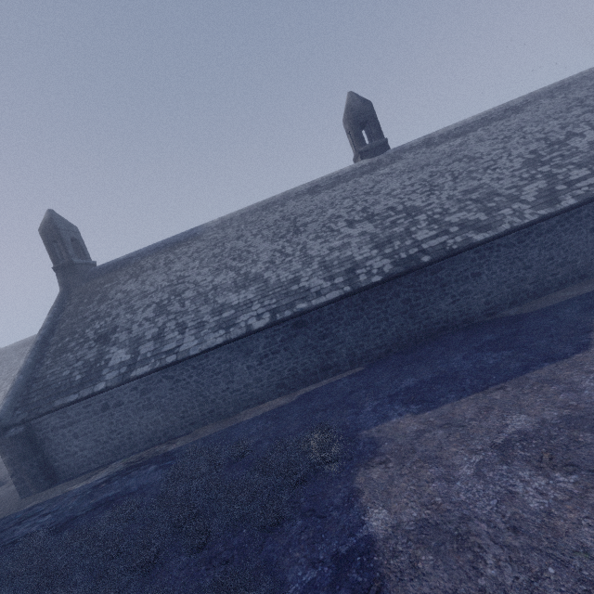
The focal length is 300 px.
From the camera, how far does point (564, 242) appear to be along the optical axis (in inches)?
444

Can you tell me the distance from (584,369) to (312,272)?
865 cm

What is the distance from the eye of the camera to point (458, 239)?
11.4 m

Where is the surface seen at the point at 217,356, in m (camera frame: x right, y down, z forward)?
(-3.10, 2.34, 11.62)

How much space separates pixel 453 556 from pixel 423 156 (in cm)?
1751

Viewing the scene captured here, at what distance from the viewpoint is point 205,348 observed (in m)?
11.4

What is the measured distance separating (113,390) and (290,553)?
9.98 meters

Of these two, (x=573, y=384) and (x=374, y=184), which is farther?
(x=374, y=184)

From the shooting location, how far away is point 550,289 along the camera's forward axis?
11.4 metres

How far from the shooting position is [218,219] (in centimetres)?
1759

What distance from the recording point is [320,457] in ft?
21.4

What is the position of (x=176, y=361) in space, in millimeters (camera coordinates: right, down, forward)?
(-4635, 2487, 11453)

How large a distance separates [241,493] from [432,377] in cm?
590

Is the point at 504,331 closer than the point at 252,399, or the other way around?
the point at 504,331

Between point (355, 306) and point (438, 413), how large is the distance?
5.24 m

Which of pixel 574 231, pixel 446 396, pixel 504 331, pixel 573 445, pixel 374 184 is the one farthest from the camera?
pixel 374 184

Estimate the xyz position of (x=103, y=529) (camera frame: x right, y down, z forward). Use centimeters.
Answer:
(-455, 546, 698)

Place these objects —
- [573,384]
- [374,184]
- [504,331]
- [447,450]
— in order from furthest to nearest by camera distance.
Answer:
1. [374,184]
2. [504,331]
3. [573,384]
4. [447,450]

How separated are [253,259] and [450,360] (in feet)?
30.2

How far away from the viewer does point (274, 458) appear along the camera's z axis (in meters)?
7.24

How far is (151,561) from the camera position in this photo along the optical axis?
5652mm

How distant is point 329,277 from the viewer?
12039mm

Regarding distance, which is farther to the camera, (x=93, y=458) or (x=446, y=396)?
(x=93, y=458)
